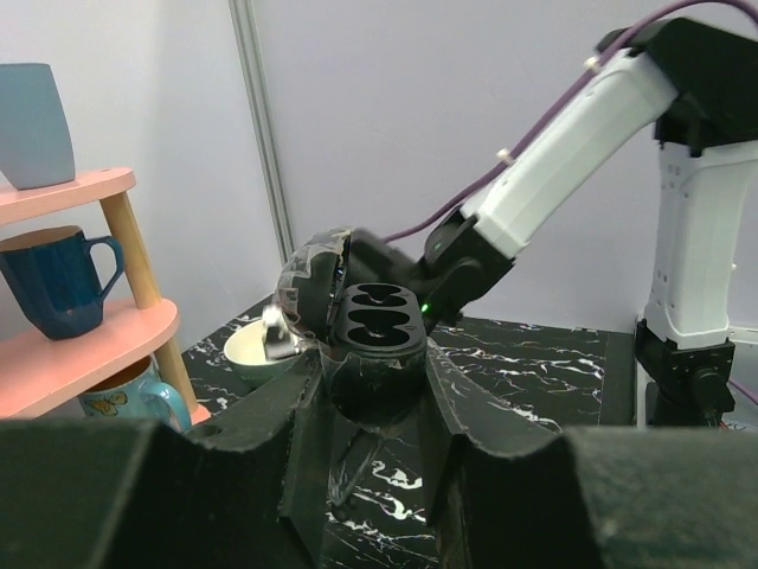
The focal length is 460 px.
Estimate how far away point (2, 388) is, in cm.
42.7
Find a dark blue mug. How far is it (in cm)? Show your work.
Pixel: (49, 272)
Edge pixels: (54, 228), (76, 336)
Size in the image = √((76 − 54)² + (336 − 228)²) = 110 px
Physical size ≈ 12.1 cm
Distance = focal length × physical size ÷ size in the image = 460 × 12.1 ÷ 110 = 50.6 cm
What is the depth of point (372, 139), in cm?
88.4
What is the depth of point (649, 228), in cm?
74.0
